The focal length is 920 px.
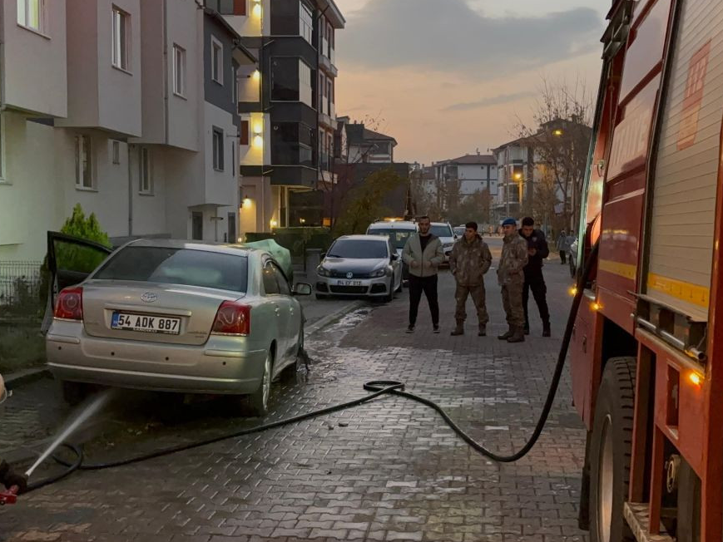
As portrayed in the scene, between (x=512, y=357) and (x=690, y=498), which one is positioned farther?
(x=512, y=357)

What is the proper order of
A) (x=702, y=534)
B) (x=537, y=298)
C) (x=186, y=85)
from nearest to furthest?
(x=702, y=534) < (x=537, y=298) < (x=186, y=85)

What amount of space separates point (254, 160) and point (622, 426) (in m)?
43.3

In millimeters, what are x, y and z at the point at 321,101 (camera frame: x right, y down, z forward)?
(-2305, -9832, 52956)

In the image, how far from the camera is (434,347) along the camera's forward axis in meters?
13.1

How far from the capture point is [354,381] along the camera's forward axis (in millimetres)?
10239

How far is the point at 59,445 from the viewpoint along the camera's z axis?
6.80 m

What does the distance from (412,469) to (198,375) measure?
2.04 metres

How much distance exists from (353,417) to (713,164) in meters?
6.11

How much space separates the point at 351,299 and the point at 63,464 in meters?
15.0

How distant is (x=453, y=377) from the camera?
413 inches

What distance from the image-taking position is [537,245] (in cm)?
1470

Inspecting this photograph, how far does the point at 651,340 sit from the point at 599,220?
196 cm

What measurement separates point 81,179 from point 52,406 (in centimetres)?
1345

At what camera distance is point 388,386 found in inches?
376

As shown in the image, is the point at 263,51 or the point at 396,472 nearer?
the point at 396,472

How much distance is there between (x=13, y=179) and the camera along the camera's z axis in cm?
1707

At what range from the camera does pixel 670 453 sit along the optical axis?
3.15 meters

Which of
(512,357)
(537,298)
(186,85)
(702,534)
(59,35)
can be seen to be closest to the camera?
(702,534)

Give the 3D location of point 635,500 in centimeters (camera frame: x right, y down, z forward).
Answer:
(101, 85, 339)

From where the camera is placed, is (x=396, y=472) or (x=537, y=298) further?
(x=537, y=298)

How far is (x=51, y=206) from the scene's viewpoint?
741 inches

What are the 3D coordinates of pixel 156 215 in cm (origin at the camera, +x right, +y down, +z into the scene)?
(-595, -161, 2672)
